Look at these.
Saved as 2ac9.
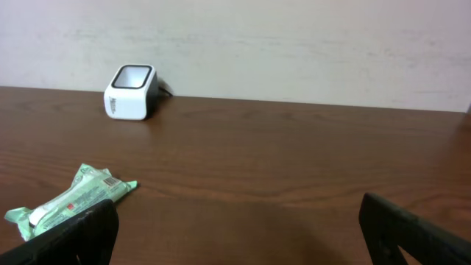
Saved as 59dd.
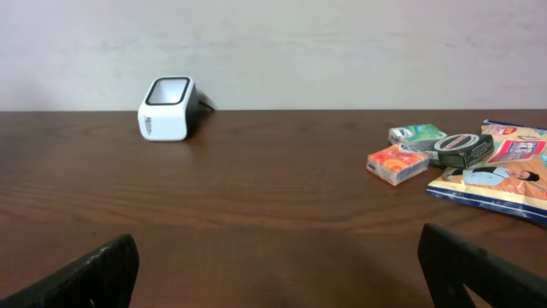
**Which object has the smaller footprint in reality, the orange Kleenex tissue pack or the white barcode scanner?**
orange Kleenex tissue pack

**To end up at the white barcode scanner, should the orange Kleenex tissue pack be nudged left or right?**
left

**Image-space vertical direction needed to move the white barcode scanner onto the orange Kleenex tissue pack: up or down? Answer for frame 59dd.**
down

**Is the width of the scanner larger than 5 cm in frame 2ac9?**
yes

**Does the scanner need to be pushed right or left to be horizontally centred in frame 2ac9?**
right

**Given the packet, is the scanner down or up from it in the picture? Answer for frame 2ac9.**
up

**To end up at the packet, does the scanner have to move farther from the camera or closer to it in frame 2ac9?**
closer

